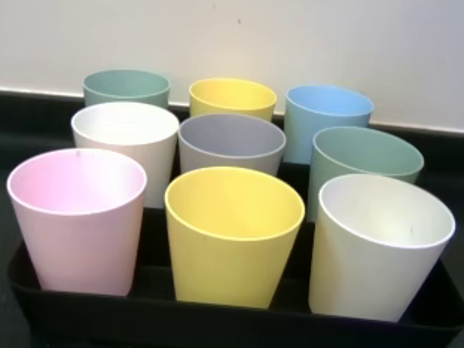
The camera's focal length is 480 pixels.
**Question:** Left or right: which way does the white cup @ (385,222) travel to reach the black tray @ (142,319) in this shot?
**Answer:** Left

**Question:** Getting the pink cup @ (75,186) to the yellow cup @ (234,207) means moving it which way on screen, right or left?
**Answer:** Right

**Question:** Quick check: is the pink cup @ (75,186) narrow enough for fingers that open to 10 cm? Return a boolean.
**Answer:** True

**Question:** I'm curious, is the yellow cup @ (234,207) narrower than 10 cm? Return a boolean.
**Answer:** True

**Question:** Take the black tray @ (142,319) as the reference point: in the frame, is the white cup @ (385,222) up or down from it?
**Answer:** Up

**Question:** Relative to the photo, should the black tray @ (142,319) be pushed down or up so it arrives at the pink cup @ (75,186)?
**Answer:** Up

